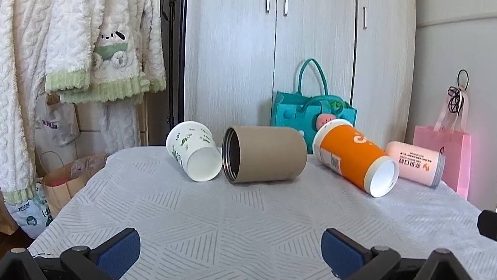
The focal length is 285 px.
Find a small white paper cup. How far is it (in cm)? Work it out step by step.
Position in the image: (194, 157)
Edge pixels: (180, 165), (212, 137)
Size in pixels = √((212 − 180)² + (165 − 137)²) = 43 px
Real size ≈ 6.0 cm
Distance = focal length × real size ÷ size in pixels = 285 × 6.0 ÷ 43 = 39.8 cm
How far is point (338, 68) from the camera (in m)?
1.045
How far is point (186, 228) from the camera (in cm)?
27.7
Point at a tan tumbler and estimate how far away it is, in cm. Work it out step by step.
Position in the image: (264, 153)
Edge pixels: (264, 126), (264, 181)
Size in pixels = 181 − 126 = 55 px
Real size ≈ 7.4 cm
Distance = focal length × real size ÷ size in pixels = 285 × 7.4 ÷ 55 = 38.3 cm
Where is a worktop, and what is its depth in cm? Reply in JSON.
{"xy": [262, 234], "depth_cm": 27.4}
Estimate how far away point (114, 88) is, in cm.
71.2
